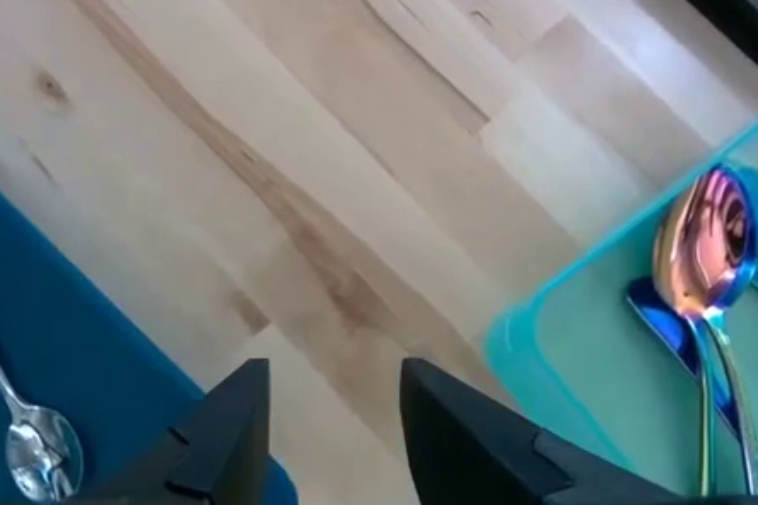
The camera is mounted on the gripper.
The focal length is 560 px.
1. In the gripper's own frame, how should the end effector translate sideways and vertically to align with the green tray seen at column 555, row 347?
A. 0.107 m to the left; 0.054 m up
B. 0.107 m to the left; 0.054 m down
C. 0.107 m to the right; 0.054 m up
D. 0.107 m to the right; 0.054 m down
D. 0.107 m to the right; 0.054 m down
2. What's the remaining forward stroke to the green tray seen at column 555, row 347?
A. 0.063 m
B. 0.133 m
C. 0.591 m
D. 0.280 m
B. 0.133 m
